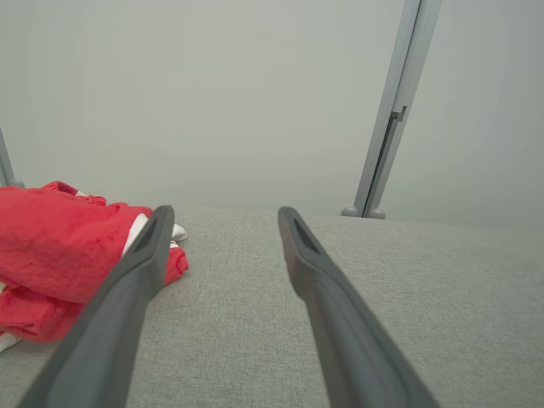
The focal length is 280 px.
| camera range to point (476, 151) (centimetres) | 70 |
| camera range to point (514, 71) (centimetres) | 62 |
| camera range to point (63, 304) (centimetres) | 20 |
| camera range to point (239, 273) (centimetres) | 30 |
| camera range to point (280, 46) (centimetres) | 59 |
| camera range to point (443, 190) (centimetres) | 75 |
